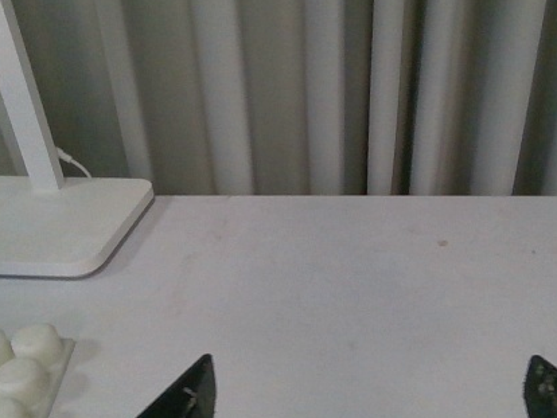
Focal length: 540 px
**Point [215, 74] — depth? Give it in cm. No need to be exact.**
55 cm

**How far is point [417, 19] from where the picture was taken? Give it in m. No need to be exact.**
0.51 m

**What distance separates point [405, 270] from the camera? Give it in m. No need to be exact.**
0.43 m

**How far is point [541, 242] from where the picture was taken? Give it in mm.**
456 mm

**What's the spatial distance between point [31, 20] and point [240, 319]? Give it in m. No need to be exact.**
0.39 m

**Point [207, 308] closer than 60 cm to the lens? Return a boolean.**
true

